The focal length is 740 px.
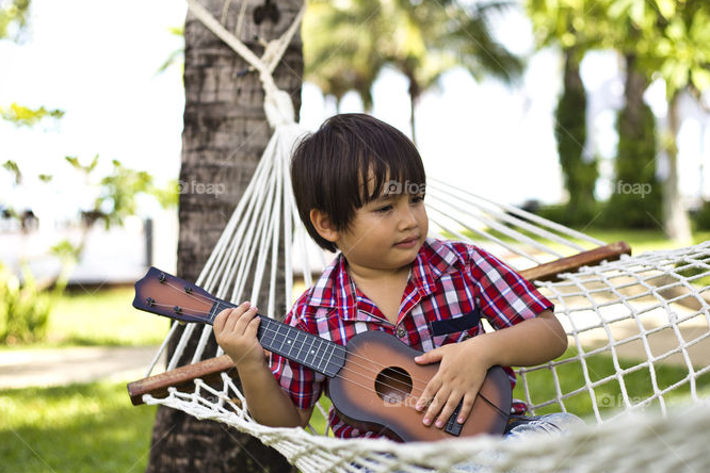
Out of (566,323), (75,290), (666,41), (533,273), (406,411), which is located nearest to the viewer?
(406,411)

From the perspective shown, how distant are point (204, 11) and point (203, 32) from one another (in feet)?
0.16

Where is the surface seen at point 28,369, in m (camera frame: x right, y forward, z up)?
(-1.67, 3.89, -0.68)

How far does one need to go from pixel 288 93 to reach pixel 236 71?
127 millimetres

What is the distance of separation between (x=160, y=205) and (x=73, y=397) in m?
2.17

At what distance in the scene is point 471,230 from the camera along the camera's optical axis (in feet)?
5.48

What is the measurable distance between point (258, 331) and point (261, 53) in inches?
28.5

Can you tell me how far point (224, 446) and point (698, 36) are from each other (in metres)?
3.31

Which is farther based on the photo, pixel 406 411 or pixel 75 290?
pixel 75 290

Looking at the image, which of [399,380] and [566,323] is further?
[566,323]

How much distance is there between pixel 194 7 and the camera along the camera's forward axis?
5.55 ft

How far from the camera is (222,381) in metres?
1.41

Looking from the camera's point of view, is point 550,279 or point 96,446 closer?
point 550,279

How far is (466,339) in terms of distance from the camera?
1.34m

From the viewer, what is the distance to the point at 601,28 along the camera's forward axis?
15.9 ft

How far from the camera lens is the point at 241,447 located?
1603mm

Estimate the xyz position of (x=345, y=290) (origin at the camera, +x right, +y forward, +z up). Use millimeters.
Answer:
(-16, 1378, -99)

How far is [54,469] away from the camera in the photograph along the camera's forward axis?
8.14 feet

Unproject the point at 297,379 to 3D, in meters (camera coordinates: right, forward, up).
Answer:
(-0.10, 1.31, -0.25)

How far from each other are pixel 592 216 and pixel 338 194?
10575mm

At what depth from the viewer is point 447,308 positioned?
1.36 meters

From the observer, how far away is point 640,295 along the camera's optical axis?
142 cm

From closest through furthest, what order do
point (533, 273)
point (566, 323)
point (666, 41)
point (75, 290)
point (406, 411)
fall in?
point (406, 411), point (533, 273), point (666, 41), point (566, 323), point (75, 290)
